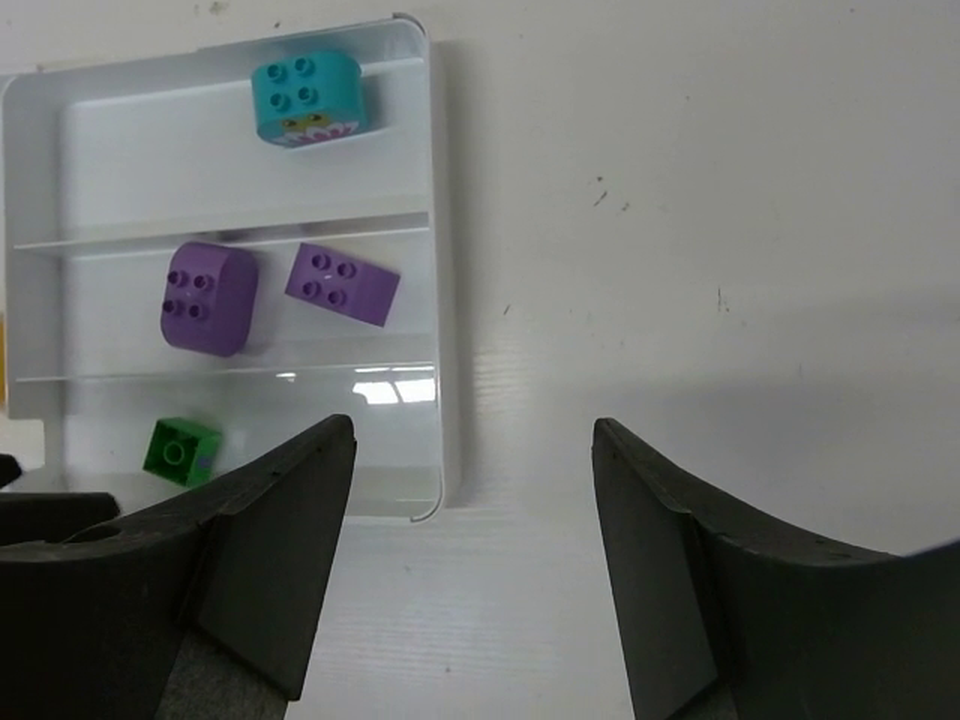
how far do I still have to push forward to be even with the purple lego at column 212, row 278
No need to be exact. 15 centimetres
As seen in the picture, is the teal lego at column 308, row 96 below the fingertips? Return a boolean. false
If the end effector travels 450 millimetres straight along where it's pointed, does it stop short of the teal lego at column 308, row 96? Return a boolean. false
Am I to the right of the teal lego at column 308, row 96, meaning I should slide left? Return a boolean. true
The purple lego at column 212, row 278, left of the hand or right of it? left
